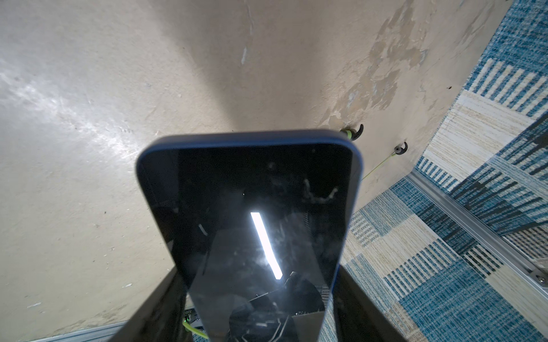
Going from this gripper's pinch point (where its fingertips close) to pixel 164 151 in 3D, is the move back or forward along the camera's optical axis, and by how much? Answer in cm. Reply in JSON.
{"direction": "back", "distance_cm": 3.8}

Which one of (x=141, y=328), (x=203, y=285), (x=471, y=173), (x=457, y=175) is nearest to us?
(x=141, y=328)

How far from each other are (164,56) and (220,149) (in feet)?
0.265

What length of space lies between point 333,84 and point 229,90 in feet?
0.346

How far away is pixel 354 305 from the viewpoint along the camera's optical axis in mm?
73

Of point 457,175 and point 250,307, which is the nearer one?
point 250,307

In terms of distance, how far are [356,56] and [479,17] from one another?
0.641ft

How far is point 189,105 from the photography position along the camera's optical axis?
12.9 centimetres

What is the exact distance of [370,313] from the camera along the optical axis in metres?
0.064

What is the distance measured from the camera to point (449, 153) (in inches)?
19.21

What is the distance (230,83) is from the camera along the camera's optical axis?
0.437ft

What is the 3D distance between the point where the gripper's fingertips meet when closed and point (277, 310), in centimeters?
2.1

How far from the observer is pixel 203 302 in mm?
96

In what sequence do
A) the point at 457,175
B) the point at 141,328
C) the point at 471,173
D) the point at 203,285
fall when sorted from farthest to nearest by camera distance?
the point at 457,175
the point at 471,173
the point at 203,285
the point at 141,328

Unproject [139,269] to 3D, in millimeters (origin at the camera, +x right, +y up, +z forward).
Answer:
(-154, -118, 233)

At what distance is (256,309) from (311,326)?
0.113 ft

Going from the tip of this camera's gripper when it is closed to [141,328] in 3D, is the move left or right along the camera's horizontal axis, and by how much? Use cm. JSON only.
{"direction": "left", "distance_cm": 4.0}

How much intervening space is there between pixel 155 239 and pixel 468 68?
1.666ft

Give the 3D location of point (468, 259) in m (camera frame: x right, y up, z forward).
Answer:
(0.561, -0.243, 0.527)

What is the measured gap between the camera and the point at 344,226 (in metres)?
0.073

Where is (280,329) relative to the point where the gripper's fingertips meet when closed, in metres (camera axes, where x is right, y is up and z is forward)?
(0.008, -0.036, 0.013)

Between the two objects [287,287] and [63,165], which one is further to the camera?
[63,165]

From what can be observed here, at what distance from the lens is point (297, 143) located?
0.059 m

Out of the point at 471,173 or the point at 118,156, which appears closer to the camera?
the point at 118,156

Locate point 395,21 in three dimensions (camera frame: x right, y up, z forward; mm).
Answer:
(115, 120, 168)

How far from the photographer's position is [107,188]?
0.460ft
